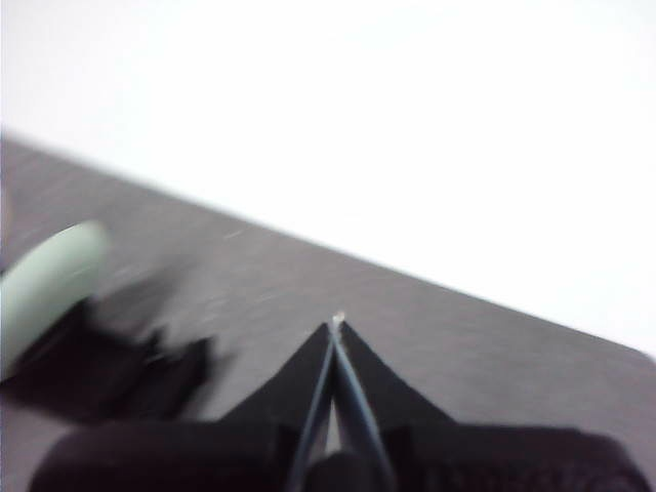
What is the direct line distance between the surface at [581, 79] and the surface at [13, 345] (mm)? 655
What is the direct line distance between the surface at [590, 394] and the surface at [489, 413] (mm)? 174
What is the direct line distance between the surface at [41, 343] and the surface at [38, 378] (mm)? 70
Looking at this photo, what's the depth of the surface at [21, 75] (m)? 0.796
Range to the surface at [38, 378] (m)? 0.501
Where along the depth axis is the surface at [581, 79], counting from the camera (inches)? 21.3
